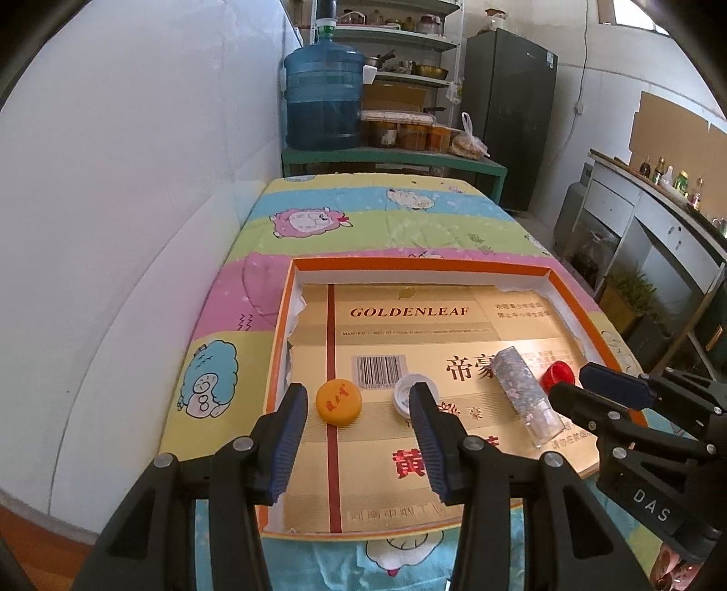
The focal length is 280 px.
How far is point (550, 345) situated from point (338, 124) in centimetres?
88.9

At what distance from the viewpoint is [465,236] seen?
38.7 cm

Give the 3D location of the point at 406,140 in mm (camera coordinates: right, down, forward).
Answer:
(164, -631, 838)

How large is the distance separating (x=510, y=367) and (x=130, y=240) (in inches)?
11.65

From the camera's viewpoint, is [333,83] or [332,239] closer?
[332,239]

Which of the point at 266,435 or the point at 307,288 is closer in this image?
the point at 266,435

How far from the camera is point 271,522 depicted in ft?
0.37

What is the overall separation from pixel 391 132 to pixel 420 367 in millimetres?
913

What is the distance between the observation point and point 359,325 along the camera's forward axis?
0.24 meters

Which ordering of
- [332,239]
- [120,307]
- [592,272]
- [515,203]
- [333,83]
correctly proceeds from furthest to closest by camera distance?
[515,203], [592,272], [333,83], [332,239], [120,307]

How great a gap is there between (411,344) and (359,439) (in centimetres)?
8.9

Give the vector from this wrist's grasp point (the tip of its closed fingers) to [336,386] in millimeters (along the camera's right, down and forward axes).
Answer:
(-15, 10, 47)

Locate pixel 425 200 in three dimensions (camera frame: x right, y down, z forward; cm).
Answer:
(12.5, -22.3, 48.8)

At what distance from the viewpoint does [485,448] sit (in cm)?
7.3

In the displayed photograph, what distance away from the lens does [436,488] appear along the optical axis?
0.07 metres

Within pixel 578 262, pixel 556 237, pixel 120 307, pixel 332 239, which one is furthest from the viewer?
pixel 556 237

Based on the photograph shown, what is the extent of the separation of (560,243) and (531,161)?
2.499ft

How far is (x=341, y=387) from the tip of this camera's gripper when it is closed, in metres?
0.05

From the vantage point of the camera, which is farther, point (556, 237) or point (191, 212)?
point (556, 237)

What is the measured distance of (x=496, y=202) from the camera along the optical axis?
0.94 m

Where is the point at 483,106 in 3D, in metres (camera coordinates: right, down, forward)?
(0.835, -1.429, 1.346)

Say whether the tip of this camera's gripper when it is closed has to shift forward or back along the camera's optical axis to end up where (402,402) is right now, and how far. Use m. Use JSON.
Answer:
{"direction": "forward", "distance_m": 0.045}

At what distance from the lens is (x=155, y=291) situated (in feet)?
0.59

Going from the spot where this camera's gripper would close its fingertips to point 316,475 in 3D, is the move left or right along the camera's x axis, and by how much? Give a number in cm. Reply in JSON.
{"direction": "left", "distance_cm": 2.7}

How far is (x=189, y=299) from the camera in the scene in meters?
0.24

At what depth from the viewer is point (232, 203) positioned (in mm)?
360

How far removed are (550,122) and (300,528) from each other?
262.0 centimetres
